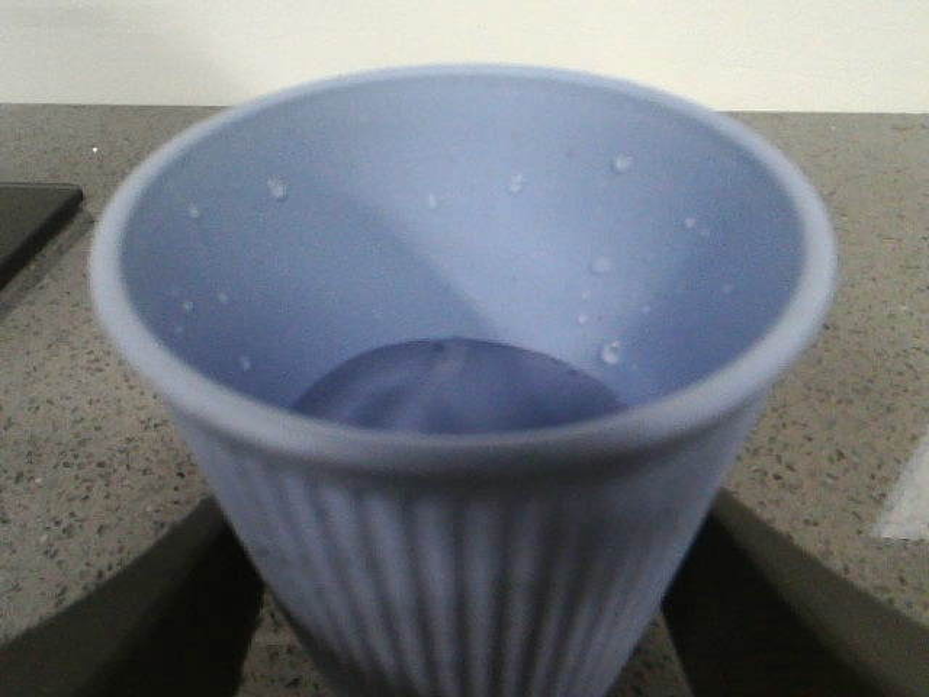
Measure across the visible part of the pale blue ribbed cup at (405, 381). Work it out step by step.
Physical size ≈ 5.6 cm
Edge pixels: (151, 381), (772, 381)
Apparent size = 772 - 151 = 621 px
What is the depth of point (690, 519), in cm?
7.9
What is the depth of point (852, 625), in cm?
7.2
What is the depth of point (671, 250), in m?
0.11
